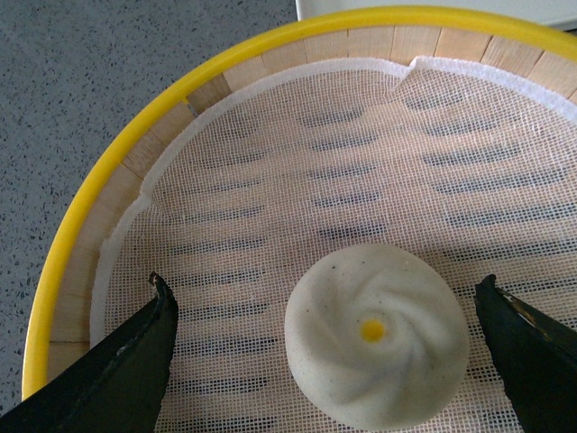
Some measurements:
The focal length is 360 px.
Before approaching the steamer basket at column 537, row 53, how far must I move horizontally and vertically to be lined up, in cm? Round it. Answer in a sentence.

You'd go 8 centimeters right and 6 centimeters up.

